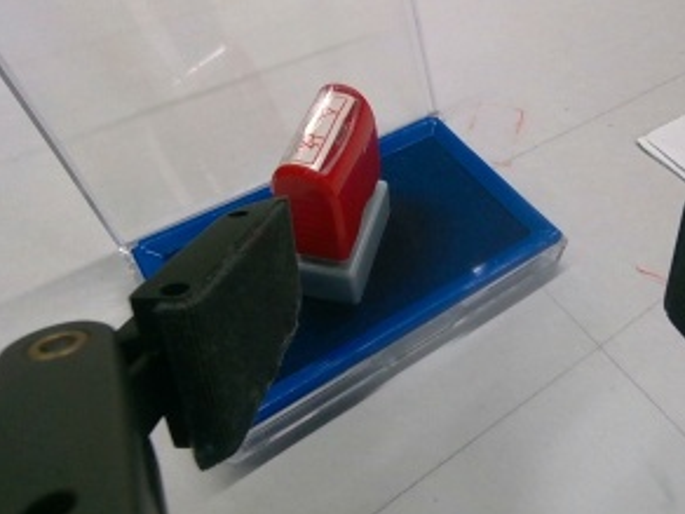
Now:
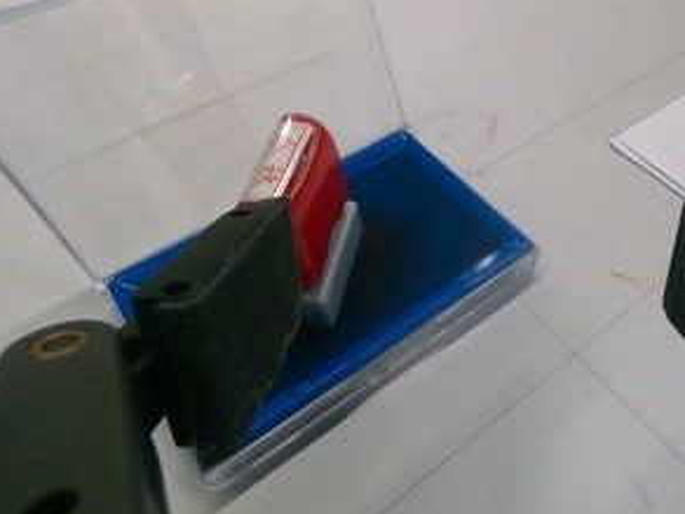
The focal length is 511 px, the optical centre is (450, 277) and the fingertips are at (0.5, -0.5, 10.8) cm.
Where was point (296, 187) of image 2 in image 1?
[337, 155]
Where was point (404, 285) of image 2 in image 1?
[430, 268]
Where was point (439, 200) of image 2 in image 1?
[468, 187]
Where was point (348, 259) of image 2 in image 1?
[376, 238]
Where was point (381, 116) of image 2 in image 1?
[412, 101]
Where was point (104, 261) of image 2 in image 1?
[129, 227]
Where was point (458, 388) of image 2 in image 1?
[480, 374]
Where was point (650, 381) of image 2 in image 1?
[674, 376]
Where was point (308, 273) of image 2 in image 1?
[340, 245]
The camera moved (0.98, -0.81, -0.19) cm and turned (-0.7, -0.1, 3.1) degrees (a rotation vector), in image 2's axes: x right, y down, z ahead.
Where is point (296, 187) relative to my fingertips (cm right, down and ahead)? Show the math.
In image 1: (337, 155)
Lens distortion: small
Corrected for the turn = (337, 155) rotated by (0.7, 0.1, -3.1) degrees = (331, 155)
Shift in x = 331 - 296 = 35 px
Pixels from centre = 331 - 450 = -119 px
Depth = (focal length * move right - pixels from centre * move ahead) / shift = (511 * 0.98 - (-119) * (-0.19)) / 35 = (500.78 - 22.61) / 35 = 478.17 / 35 = 13.7 cm
Right of the camera = (x - centre x) * depth / focal length = (296 - 450) * 13.7 / 511 = -4.1 cm
Down from the camera = (y - centre y) * depth / focal length = (187 - 277) * 13.7 / 511 = -2.4 cm
Offset = (right, down, depth) - fingertips = (-4.1, -2.4, 13.7) - (0.5, -0.5, 10.8) = (-4.6, -1.9, 2.9) cm
Would closing now pinch that exact spot? no
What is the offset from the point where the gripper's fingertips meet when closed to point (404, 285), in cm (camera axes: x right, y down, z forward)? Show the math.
In image 1: (430, 268)
Lens distortion: small
Corrected for the turn = (430, 268) rotated by (0.7, 0.1, -3.1) degrees = (430, 263)
Shift in x = 430 - 404 = 26 px
Pixels from centre = 430 - 450 = -20 px
Depth = (focal length * move right - pixels from centre * move ahead) / shift = (511 * 0.98 - (-20) * (-0.19)) / 26 = (500.78 - 3.8) / 26 = 496.98 / 26 = 19.1 cm
Right of the camera = (x - centre x) * depth / focal length = (404 - 450) * 19.1 / 511 = -1.7 cm
Down from the camera = (y - centre y) * depth / focal length = (285 - 277) * 19.1 / 511 = 0.3 cm
Offset = (right, down, depth) - fingertips = (-1.7, 0.3, 19.1) - (0.5, -0.5, 10.8) = (-2.2, 0.8, 8.3) cm
Would closing now pinch that exact spot? no
